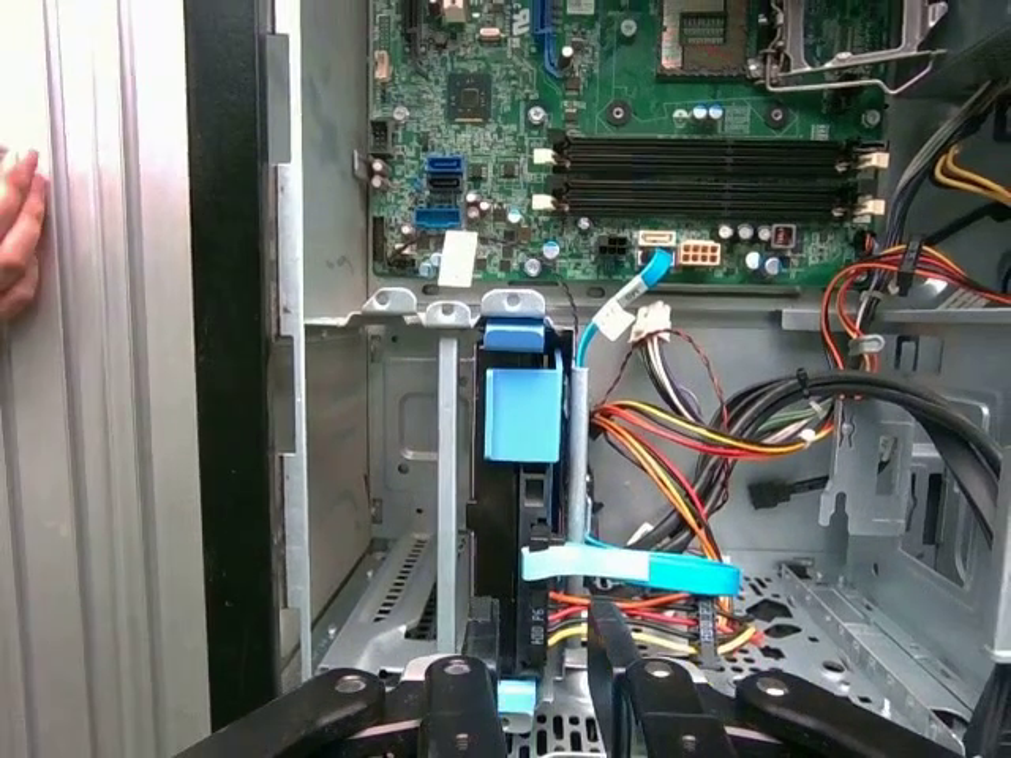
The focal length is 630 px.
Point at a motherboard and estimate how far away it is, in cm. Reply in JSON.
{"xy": [591, 135], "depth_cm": 29.7}
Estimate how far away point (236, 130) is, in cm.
15.3
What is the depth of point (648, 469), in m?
0.258
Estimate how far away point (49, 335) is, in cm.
34.2
